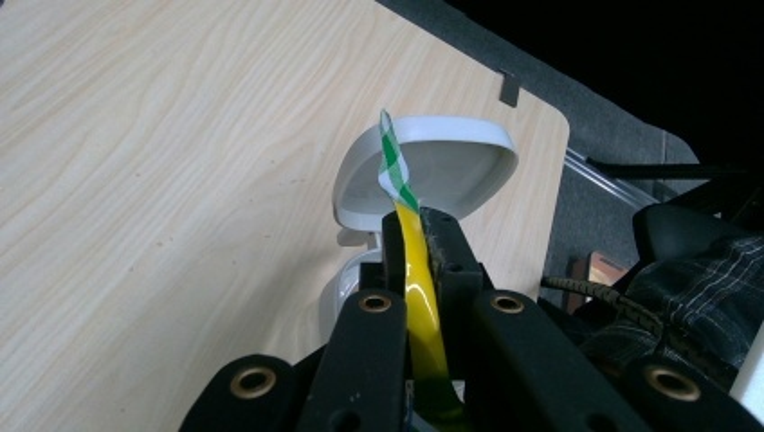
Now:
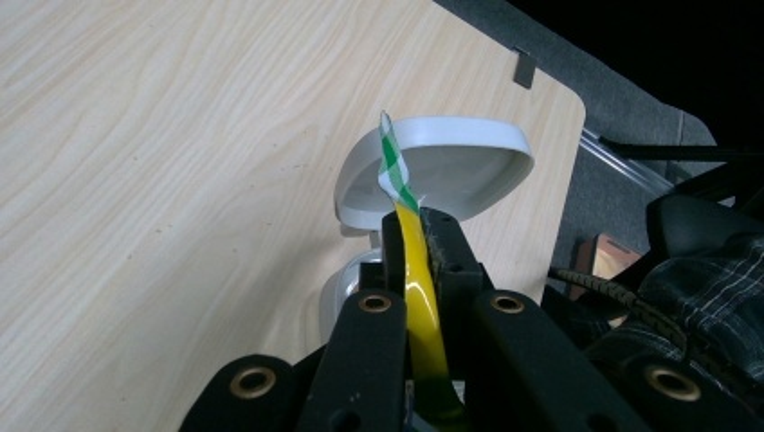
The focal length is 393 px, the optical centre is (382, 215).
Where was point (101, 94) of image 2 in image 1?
[106, 115]
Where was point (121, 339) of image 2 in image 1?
[122, 350]
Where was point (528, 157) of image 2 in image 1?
[513, 155]
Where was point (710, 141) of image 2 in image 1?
[694, 159]
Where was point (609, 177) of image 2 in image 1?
[599, 196]
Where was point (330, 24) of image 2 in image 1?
[324, 49]
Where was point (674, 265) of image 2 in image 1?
[661, 267]
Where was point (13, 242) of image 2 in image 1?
[17, 255]
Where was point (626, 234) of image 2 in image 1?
[618, 252]
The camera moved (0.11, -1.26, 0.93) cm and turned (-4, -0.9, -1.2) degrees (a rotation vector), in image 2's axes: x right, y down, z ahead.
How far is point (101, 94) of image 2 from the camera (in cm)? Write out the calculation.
In image 1: (106, 115)
Lens distortion: small
With the camera's turn undone = (106, 115) rotated by (4, 0.9, 1.2) degrees = (112, 81)
Shift in y = 81 - 94 = -13 px
Pixels from centre = 81 - 215 = -134 px
Depth = (focal length × move down - pixels from centre × move ahead) / shift = (393 × (-1.26) - (-134) × 0.93) / (-13) = (-495.18 - (-124.62)) / (-13) = -370.56 / (-13) = 28.5 cm
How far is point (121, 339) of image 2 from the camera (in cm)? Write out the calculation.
In image 1: (122, 350)
Lens distortion: small
With the camera's turn undone = (122, 350) rotated by (4, 0.9, 1.2) degrees = (134, 314)
Shift in y = 314 - 339 = -25 px
Pixels from centre = 314 - 215 = 99 px
Depth = (focal length × move down - pixels from centre × move ahead) / shift = (393 × (-1.26) - 99 × 0.93) / (-25) = (-495.18 - 92.07) / (-25) = -587.25 / (-25) = 23.5 cm
